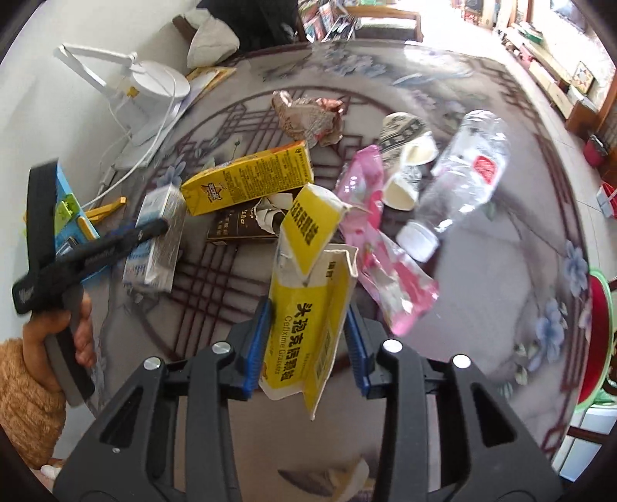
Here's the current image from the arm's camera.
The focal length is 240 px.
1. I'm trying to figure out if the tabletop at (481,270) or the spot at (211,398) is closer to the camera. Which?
the spot at (211,398)
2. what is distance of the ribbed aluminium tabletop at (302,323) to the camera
not in view
